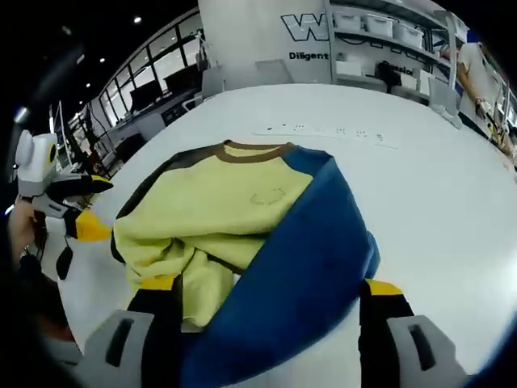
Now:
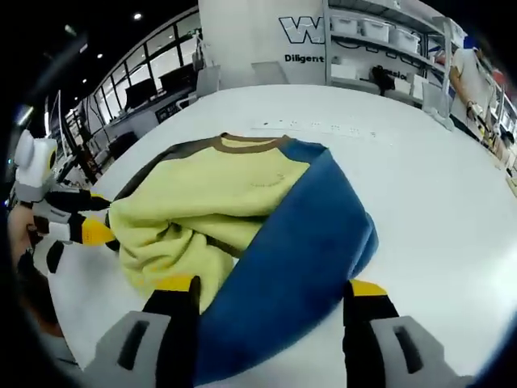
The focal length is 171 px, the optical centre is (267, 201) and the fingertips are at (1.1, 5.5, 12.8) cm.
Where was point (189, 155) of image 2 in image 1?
[192, 165]
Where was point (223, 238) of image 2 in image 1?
[224, 256]
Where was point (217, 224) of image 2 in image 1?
[219, 242]
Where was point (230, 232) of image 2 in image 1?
[232, 250]
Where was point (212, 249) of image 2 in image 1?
[213, 266]
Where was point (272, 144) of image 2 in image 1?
[276, 152]
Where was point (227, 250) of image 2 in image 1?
[229, 267]
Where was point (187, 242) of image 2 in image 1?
[188, 260]
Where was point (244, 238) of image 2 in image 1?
[245, 257]
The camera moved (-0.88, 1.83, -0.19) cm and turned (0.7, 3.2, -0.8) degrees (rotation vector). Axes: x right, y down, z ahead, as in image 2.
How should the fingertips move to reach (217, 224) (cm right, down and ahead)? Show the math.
Same point in image 1: (219, 242)
Lens distortion: too large to triangulate
Estimated depth ≈ 14.8 cm
Right of the camera ≈ -4.5 cm
Down from the camera ≈ 2.0 cm
Offset = (right, down, depth) - fingertips = (-4.5, 2.0, 14.8) - (1.1, 5.5, 12.8) = (-5.6, -3.5, 2.0) cm
Is that point where the fingertips would close? no
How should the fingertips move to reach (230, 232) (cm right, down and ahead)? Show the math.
Same point in image 1: (232, 250)
Lens distortion: too large to triangulate
Estimated depth ≈ 14.4 cm
Right of the camera = (x - centre x) × depth / focal length = (230 - 267) × 14.4 / 171 = -3.1 cm
Down from the camera = (y - centre y) × depth / focal length = (232 - 201) × 14.4 / 171 = 2.6 cm
Offset = (right, down, depth) - fingertips = (-3.1, 2.6, 14.4) - (1.1, 5.5, 12.8) = (-4.2, -2.9, 1.6) cm
Is that point where the fingertips would close? no
